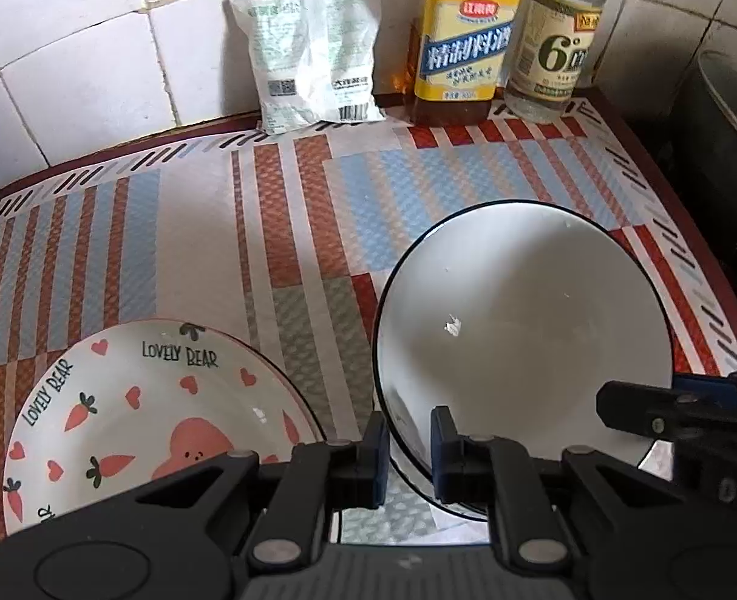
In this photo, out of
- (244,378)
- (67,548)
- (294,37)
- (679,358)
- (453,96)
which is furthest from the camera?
(453,96)

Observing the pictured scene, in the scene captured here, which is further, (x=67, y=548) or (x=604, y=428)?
(x=604, y=428)

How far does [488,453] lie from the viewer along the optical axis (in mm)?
97

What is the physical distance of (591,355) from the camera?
0.17 metres

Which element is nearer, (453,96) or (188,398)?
(188,398)

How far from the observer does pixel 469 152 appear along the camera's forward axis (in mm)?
371

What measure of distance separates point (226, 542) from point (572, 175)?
0.39 meters

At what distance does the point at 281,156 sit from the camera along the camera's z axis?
0.36 metres

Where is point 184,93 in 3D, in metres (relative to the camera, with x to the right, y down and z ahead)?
(-0.171, -0.189, 0.360)

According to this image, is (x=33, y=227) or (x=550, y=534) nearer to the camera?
(x=550, y=534)

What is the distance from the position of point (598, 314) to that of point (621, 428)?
0.158 ft

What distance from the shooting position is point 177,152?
14.38 inches

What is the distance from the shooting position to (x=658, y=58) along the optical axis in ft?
1.34

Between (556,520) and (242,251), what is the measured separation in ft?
0.95

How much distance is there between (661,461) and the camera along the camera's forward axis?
248 mm

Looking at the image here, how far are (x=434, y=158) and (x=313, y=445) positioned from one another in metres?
0.31

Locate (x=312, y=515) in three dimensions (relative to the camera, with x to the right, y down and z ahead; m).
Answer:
(-0.010, 0.036, 0.070)

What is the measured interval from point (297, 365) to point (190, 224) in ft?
0.47

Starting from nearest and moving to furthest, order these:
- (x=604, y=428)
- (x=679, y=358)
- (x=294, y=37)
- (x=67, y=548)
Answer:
(x=67, y=548) < (x=604, y=428) < (x=679, y=358) < (x=294, y=37)

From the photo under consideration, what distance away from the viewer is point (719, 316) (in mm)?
304

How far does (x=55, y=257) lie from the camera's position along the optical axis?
1.027 ft

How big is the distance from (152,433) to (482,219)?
8.22 inches

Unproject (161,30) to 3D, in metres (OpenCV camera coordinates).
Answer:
(-0.175, -0.222, 0.297)
